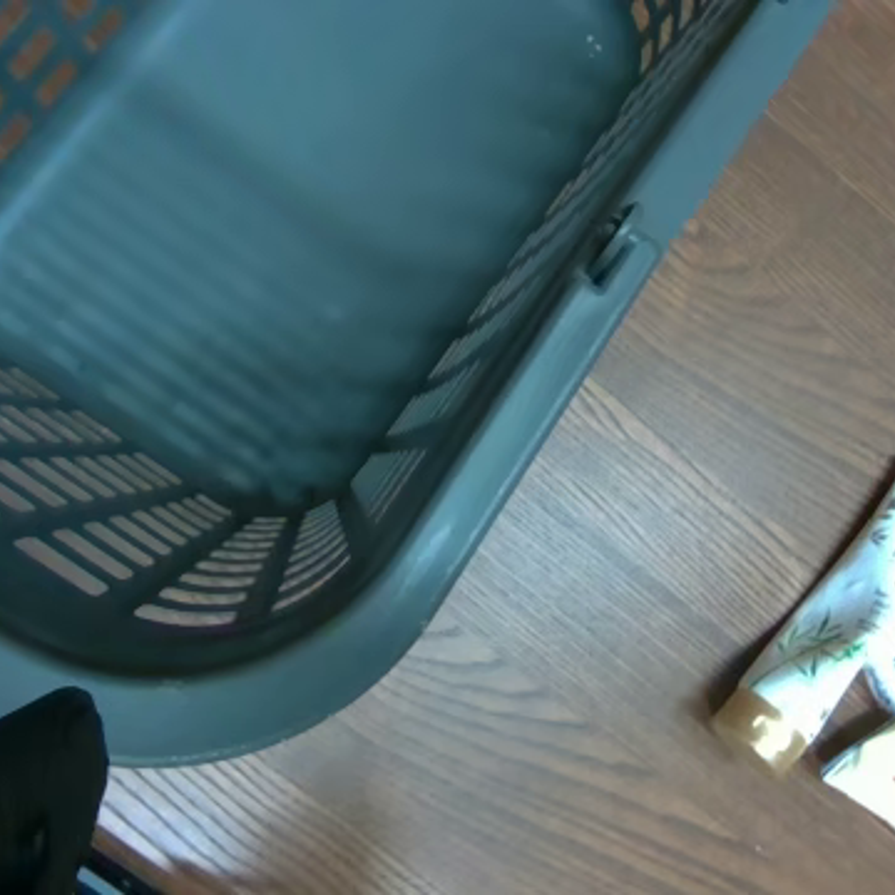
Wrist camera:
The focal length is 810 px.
Check whether the basket seen at (187, 262) lies right of the TCP.
a. Yes
b. No
b.
Ignoring left-right and up-down, how far ahead of the fingers along the tool axis is the basket seen at (187, 262)?
a. 88.8 cm
b. 55.9 cm
c. 35.2 cm
d. 22.2 cm
c.
